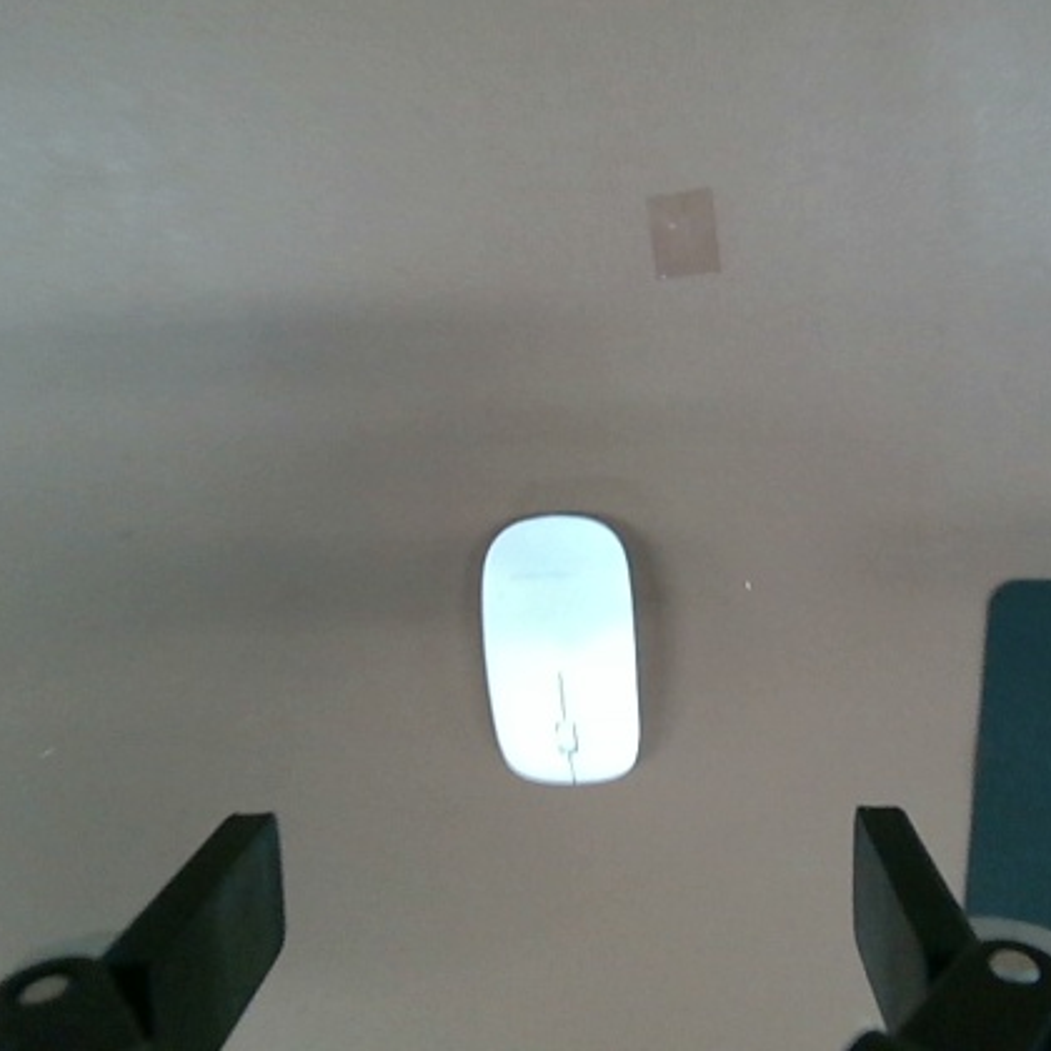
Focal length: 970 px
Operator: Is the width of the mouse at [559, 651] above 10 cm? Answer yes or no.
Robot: no
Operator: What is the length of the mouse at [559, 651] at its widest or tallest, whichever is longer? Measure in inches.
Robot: about 4.3 in
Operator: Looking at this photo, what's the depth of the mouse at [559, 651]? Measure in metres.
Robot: about 0.375 m
